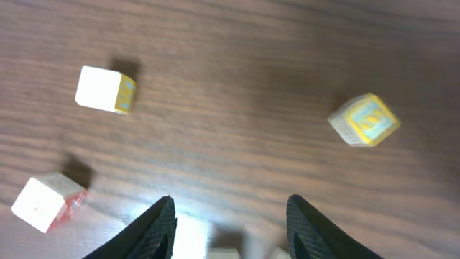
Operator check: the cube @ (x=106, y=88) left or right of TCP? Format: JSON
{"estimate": "left"}
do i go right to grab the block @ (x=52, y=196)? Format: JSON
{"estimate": false}
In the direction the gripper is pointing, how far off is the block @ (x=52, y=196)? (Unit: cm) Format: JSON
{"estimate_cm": 6.5}
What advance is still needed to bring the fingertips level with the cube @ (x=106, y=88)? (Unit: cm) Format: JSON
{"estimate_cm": 10.5}
